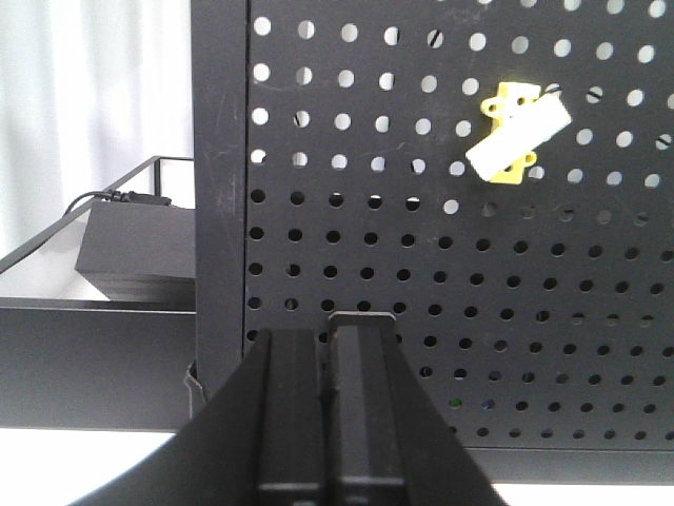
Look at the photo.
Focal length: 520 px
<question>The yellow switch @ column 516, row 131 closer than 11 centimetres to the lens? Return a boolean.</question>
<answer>false</answer>
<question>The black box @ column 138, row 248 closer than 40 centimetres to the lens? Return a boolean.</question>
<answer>true</answer>
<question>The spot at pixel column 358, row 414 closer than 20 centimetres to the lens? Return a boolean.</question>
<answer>true</answer>
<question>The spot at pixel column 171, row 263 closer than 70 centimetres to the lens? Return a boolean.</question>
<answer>true</answer>
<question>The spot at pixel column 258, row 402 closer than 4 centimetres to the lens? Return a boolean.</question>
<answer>false</answer>
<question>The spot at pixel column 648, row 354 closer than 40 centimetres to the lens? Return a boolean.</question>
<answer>true</answer>
